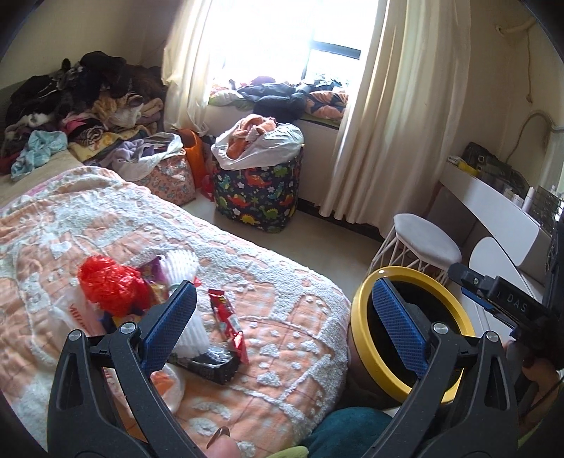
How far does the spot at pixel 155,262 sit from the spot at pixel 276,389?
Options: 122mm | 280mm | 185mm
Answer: 185mm
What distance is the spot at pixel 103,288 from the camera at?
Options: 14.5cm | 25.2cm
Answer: 14.5cm
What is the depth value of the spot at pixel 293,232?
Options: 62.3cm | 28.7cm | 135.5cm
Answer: 135.5cm
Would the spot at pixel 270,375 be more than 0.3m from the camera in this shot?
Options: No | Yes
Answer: No
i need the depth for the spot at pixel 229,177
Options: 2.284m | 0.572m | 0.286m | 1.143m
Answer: 1.143m
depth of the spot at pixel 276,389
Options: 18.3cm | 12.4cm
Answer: 18.3cm
